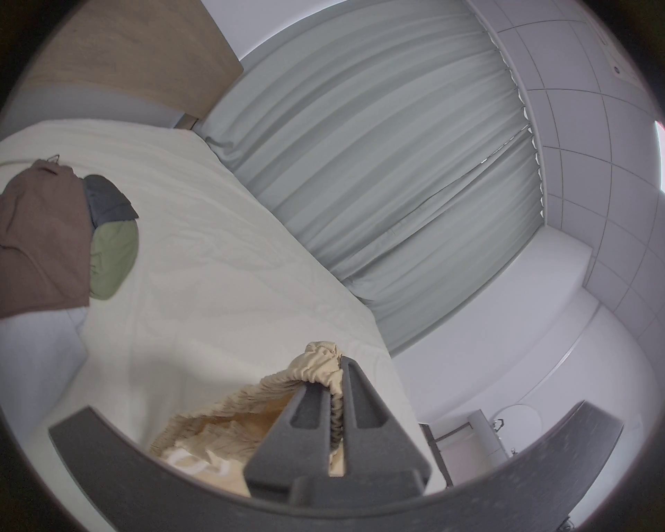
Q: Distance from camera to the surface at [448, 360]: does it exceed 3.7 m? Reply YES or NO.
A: NO
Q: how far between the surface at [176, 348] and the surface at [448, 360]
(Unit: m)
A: 2.20 m
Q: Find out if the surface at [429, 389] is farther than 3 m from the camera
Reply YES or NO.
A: NO
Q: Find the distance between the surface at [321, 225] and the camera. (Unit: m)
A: 1.22 m
